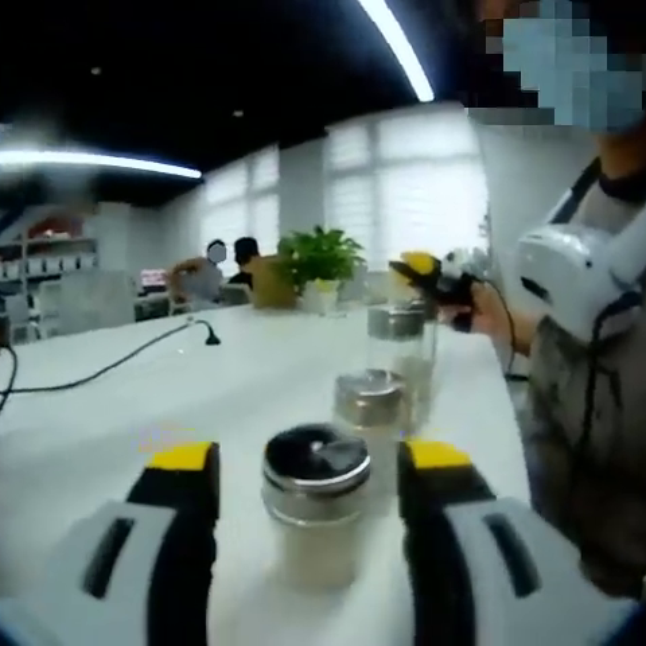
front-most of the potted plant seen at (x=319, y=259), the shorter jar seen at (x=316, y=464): the shorter jar
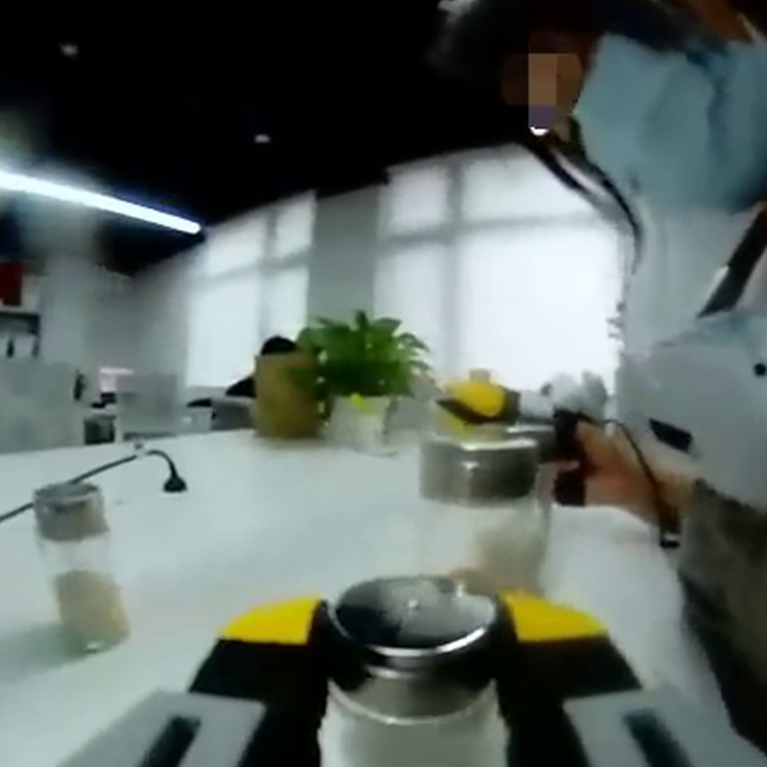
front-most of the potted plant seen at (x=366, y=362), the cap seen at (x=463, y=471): the cap
